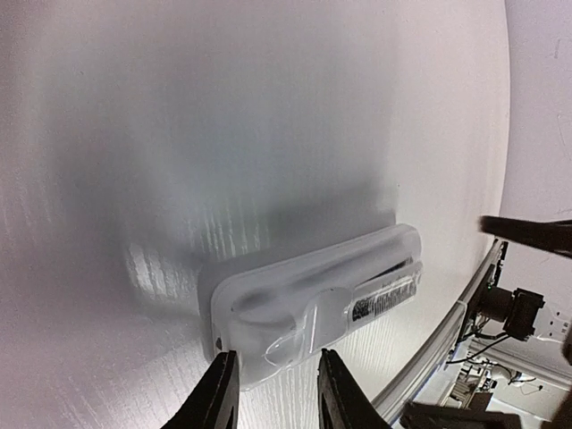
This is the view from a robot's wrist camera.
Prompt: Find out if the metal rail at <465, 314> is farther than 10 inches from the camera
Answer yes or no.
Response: Yes.

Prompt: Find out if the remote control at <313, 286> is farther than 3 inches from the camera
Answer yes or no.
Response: Yes.

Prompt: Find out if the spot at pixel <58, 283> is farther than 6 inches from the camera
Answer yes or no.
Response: No.

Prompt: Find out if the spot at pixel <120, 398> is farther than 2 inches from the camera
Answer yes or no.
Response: Yes.

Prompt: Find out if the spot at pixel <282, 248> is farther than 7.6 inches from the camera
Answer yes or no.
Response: No.

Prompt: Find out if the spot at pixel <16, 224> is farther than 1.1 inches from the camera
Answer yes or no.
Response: Yes.

